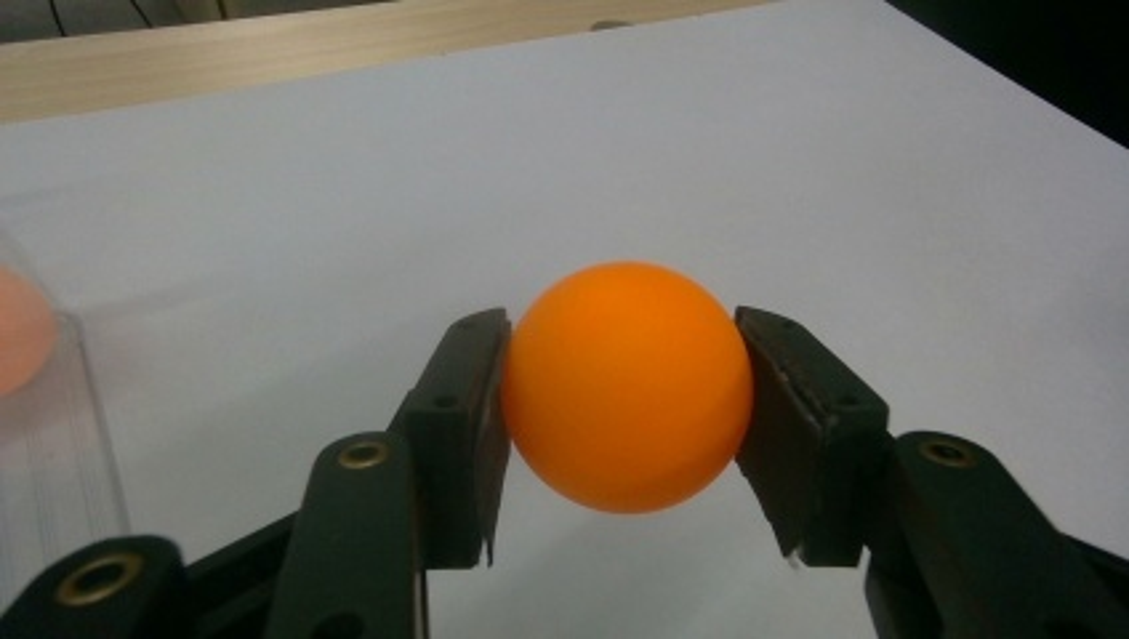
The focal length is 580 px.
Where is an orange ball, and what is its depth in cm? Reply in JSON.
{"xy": [629, 371], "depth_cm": 6.8}
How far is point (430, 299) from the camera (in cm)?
21.7
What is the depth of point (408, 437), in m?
0.068
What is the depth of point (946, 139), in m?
0.365
